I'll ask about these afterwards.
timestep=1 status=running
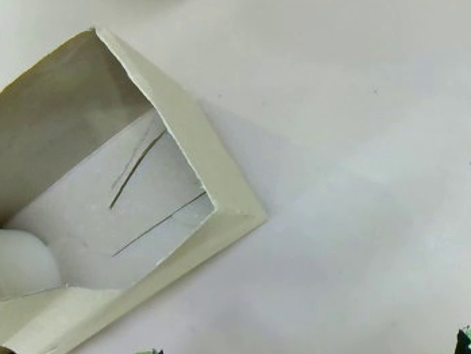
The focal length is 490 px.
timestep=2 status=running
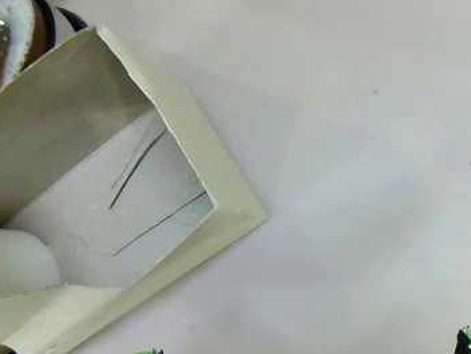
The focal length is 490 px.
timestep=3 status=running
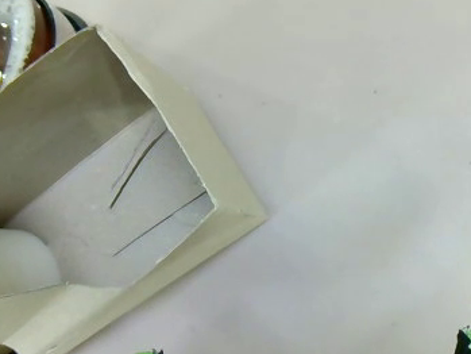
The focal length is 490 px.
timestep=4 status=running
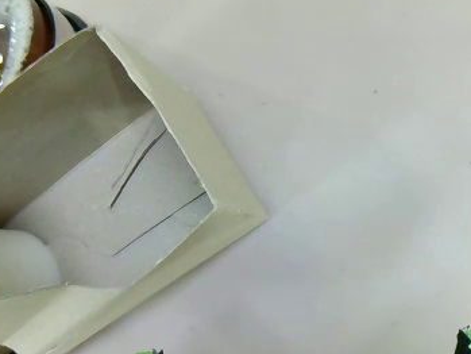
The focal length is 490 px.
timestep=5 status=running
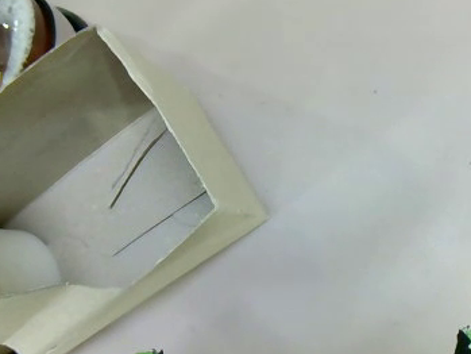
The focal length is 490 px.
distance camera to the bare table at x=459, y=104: 23 cm.
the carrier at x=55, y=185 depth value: 27 cm.
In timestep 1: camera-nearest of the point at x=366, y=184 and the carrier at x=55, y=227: The point at x=366, y=184.
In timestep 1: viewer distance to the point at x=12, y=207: 26 cm.
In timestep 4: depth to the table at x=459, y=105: 23 cm.
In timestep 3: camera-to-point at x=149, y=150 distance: 26 cm.
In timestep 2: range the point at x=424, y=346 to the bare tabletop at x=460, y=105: 12 cm.
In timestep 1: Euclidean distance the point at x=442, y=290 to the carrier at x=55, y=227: 21 cm.
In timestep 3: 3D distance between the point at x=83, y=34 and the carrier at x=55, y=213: 13 cm.
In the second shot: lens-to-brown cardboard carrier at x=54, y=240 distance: 27 cm.
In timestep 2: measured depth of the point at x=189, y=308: 24 cm.
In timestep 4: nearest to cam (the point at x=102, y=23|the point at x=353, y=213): The point at x=353, y=213.
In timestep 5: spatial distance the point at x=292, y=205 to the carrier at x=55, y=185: 14 cm.
